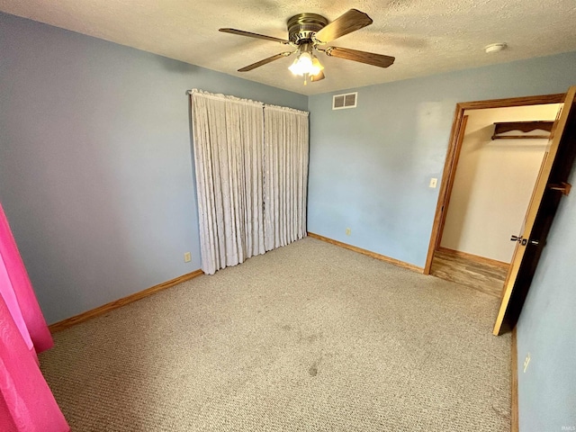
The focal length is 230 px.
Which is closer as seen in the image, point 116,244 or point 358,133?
point 116,244

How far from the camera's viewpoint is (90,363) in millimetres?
1664

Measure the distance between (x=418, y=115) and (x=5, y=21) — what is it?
3.50 meters

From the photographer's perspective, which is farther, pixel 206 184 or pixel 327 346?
pixel 206 184

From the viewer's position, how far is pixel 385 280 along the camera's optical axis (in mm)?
2781

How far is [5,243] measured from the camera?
130 cm

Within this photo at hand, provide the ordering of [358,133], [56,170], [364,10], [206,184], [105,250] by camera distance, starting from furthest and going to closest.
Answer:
[358,133] → [206,184] → [105,250] → [56,170] → [364,10]

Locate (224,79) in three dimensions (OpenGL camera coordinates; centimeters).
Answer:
(-70, 151, -260)

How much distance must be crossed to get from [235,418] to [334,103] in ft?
11.6

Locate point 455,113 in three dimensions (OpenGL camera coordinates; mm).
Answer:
(1753, 1067, -2451)

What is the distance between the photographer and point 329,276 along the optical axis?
2848 millimetres

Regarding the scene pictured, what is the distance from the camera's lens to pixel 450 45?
5.90ft

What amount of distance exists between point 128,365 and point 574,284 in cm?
260

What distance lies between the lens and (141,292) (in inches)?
94.0

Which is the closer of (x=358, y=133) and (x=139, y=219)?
(x=139, y=219)

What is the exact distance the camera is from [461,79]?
93.4 inches

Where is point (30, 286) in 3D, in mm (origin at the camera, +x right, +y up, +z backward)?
(-1633, -447, -1486)

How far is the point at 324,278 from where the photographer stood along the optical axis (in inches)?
110

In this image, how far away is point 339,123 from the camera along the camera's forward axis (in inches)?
133

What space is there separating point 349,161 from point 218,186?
1876mm

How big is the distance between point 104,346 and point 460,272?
3.86m

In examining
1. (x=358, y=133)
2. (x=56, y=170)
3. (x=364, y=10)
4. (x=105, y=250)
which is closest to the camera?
(x=364, y=10)

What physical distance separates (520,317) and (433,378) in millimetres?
1043
